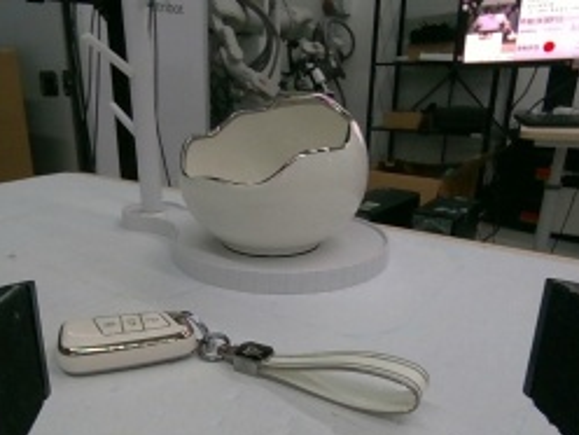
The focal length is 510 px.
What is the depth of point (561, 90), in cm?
152.6
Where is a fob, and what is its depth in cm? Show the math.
Pixel: (120, 342)
Edges: (59, 350), (192, 330)
Apparent size = sqrt((192 - 59)^2 + (350 - 330)^2) = 134 px
Actual size ≈ 6.4 cm
Depth = focal length * actual size / apparent size = 510 * 6.4 / 134 = 24.4 cm
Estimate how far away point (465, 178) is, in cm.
250.4
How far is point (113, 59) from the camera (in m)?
0.430
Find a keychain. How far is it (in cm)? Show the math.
Pixel: (374, 382)
Edges: (59, 334), (427, 381)
Apparent size = sqrt((427 - 59)^2 + (381 - 334)^2) = 371 px
Actual size ≈ 16.9 cm
Depth = focal length * actual size / apparent size = 510 * 16.9 / 371 = 23.2 cm
